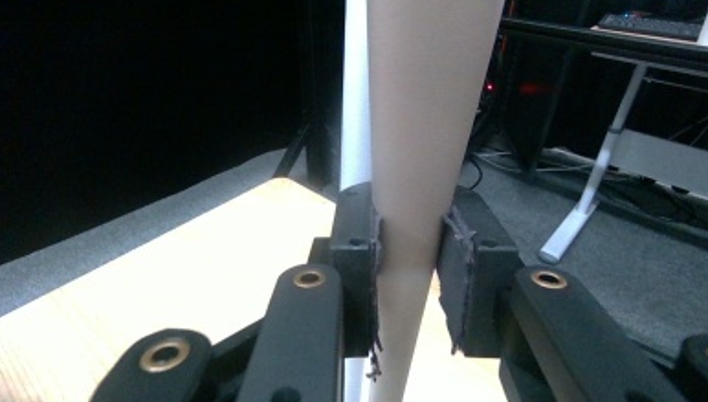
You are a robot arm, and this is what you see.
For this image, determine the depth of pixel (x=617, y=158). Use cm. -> I'd estimate 144.3 centimetres.
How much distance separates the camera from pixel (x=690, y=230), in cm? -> 154.3 centimetres or so.
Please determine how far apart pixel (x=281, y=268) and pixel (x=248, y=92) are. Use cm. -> Estimated: 124.1 centimetres.
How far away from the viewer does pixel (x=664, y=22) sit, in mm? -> 1096 millimetres from the camera.
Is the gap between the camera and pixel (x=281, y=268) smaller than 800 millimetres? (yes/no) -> Yes
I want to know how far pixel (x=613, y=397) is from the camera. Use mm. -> It's roughly 46 millimetres from the lens.
